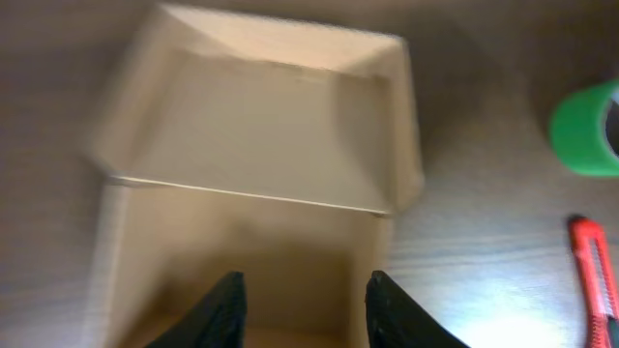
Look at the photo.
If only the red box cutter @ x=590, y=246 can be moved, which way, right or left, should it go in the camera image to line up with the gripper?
left

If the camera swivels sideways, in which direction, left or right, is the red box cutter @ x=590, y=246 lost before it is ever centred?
left

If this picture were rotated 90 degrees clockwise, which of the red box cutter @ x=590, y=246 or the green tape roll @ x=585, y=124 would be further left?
the red box cutter

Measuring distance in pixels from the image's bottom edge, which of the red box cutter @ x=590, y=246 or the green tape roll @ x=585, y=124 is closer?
the red box cutter

